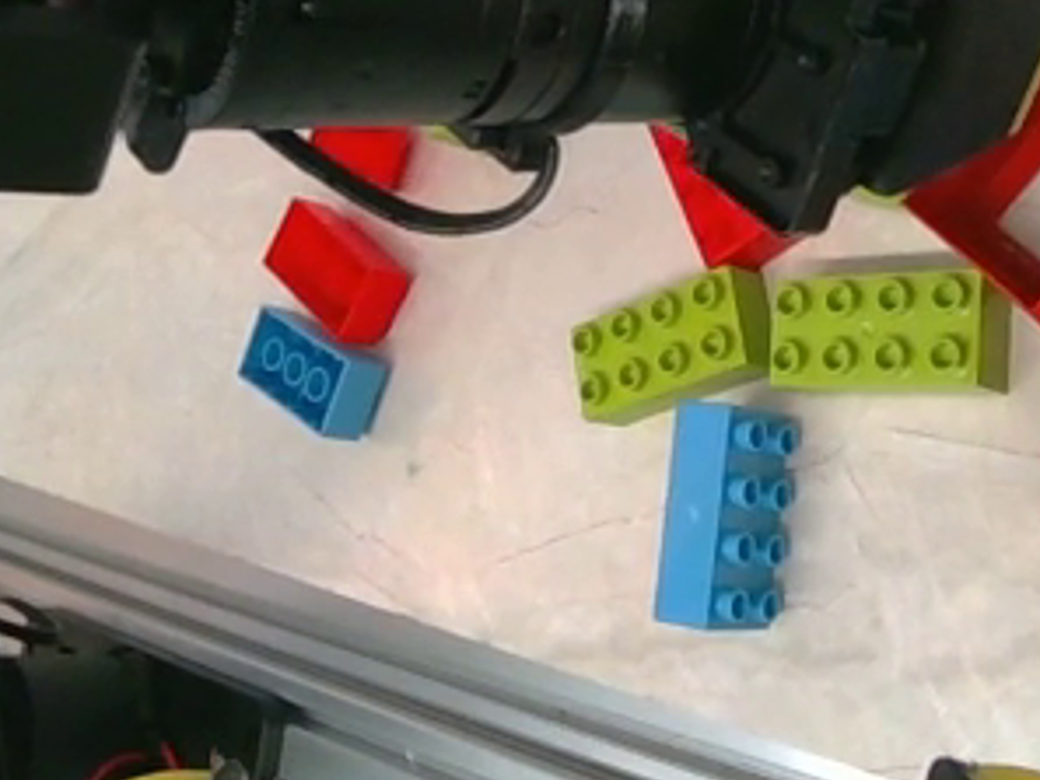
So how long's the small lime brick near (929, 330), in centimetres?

approx. 6.4 cm

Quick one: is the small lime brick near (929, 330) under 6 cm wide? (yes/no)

yes

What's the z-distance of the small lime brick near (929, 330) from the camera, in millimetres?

approx. 363 mm

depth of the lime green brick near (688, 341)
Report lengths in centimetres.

approx. 41.5 cm

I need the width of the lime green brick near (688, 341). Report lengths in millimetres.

approx. 34 mm

